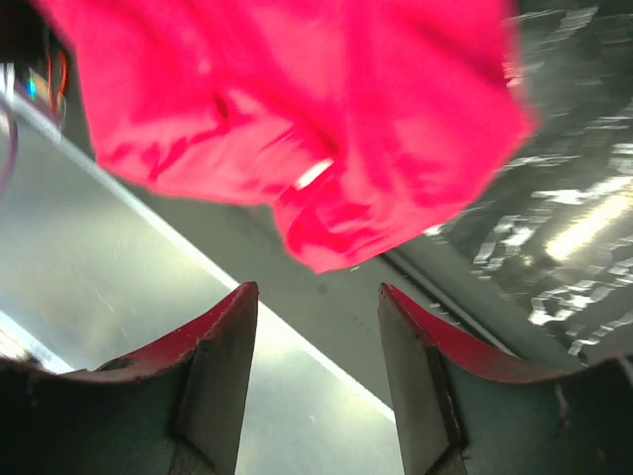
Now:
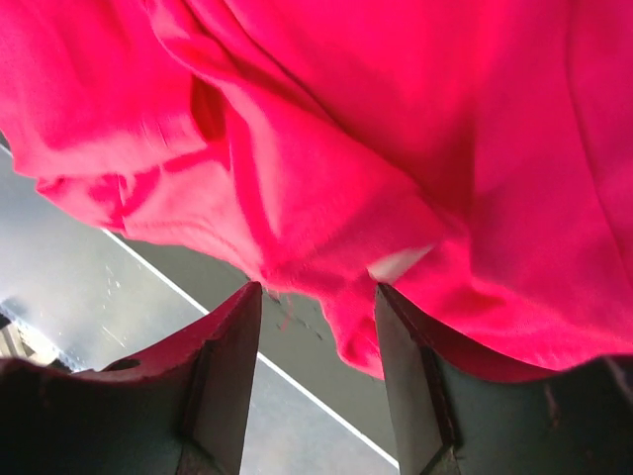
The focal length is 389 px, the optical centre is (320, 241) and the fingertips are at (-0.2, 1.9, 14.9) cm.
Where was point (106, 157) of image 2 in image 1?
[162, 131]
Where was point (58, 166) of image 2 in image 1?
[130, 137]
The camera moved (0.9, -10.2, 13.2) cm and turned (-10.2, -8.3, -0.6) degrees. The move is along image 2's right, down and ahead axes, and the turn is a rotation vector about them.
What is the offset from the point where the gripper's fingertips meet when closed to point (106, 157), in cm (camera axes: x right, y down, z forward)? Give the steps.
Same point in image 1: (162, 131)
Lens distortion: small
Without the rotation = (162, 131) rotated by (10.2, 8.3, 0.6) degrees = (218, 57)
Disparity in x = 218 - 106 = 112 px
Pixels from centre = 218 - 320 = -102 px
Depth = (focal length * move right - pixels from centre * move ahead) / disparity = (389 * 0.9 - (-102) * 13.2) / 112 = (350.1 - (-1346.4)) / 112 = 1696.5 / 112 = 15.1 cm
Right of the camera = (x - centre x) * depth / focal length = (106 - 320) * 15.1 / 389 = -8.3 cm
Down from the camera = (y - centre y) * depth / focal length = (157 - 241) * 15.1 / 389 = -3.3 cm
From the fingertips = (right, down, depth) - fingertips = (-8.3, -3.3, 15.1) - (-0.2, 1.9, 14.9) = (-8.1, -5.2, 0.2) cm
Between the fingers? no
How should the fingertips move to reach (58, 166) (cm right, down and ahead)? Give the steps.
Same point in image 1: (130, 137)
Lens distortion: small
Without the rotation = (130, 137) rotated by (10.2, 8.3, 0.6) degrees = (187, 65)
Disparity in x = 187 - 58 = 129 px
Pixels from centre = 187 - 320 = -133 px
Depth = (focal length * move right - pixels from centre * move ahead) / disparity = (389 * 0.9 - (-133) * 13.2) / 129 = (350.1 - (-1755.6)) / 129 = 2105.7 / 129 = 16.3 cm
Right of the camera ~ -11.1 cm
Down from the camera ~ -3.2 cm
From the fingertips = (right, down, depth) - fingertips = (-11.1, -3.2, 16.3) - (-0.2, 1.9, 14.9) = (-10.9, -5.1, 1.4) cm
Between the fingers? no
